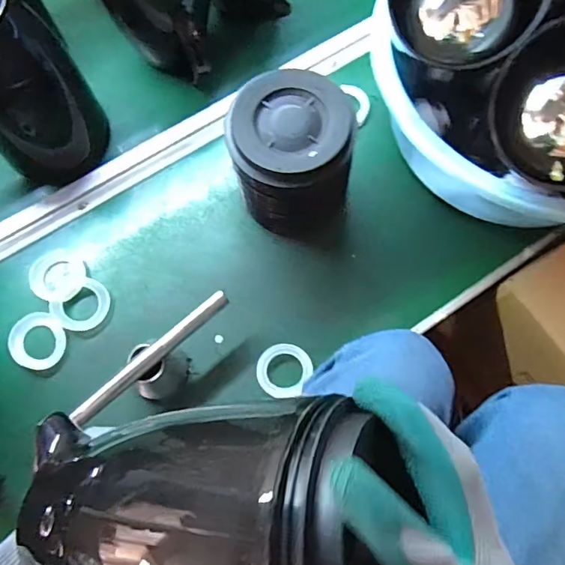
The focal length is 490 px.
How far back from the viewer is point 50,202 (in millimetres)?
578

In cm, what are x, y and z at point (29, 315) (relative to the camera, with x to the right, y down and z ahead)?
(-27.0, 3.6, 52.3)

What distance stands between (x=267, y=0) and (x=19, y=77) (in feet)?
1.114

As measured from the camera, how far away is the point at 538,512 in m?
0.361

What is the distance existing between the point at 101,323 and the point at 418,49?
0.423 meters

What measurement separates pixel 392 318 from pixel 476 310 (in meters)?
0.216

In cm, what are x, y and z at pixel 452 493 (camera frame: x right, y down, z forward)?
(7.2, 8.9, 20.5)

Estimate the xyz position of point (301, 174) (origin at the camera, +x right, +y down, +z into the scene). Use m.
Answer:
(0.018, -0.099, 0.452)

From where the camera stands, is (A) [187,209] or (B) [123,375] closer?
(B) [123,375]

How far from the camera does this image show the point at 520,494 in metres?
0.371

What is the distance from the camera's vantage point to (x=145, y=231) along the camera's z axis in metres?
0.568

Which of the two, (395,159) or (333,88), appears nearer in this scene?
(333,88)

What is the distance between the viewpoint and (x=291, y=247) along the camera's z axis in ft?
1.855

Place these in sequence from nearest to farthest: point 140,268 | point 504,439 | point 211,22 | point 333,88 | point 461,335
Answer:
point 504,439
point 333,88
point 140,268
point 211,22
point 461,335

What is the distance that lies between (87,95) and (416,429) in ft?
1.713

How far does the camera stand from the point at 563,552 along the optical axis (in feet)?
1.136

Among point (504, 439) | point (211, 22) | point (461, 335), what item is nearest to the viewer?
point (504, 439)

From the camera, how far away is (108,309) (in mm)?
541

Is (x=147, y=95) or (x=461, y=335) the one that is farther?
(x=461, y=335)

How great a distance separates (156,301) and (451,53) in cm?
38.7

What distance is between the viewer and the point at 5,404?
507mm

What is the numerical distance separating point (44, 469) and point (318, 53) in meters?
0.575

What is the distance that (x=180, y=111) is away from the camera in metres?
0.645
